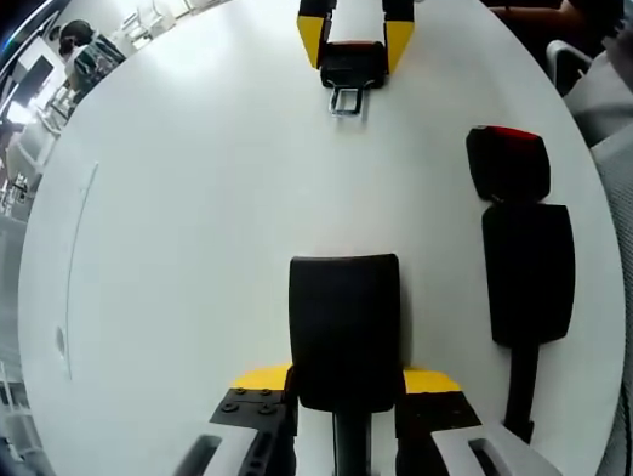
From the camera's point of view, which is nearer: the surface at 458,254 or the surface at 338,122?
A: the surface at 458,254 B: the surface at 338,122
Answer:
A: the surface at 458,254
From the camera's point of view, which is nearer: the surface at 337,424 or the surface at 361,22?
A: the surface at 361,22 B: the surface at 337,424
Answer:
B: the surface at 337,424
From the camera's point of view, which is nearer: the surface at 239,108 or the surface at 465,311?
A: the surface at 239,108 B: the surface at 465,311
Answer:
B: the surface at 465,311
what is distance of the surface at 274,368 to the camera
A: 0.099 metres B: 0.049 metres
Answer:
A: 0.099 metres
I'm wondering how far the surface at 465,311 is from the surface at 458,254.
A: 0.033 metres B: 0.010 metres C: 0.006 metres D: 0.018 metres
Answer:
A: 0.033 metres
